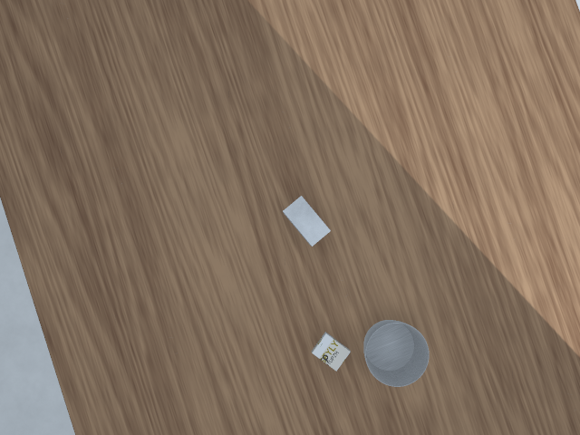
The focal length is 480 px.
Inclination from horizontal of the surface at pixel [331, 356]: 0°
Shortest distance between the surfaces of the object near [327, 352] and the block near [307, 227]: 6 inches
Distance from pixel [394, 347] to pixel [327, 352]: 5 inches
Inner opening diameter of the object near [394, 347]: 4 inches
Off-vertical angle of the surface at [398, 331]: 90°
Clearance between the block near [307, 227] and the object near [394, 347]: 7 inches
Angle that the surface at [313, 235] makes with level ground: 0°
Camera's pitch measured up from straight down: 2°
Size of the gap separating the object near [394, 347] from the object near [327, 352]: 1 inch
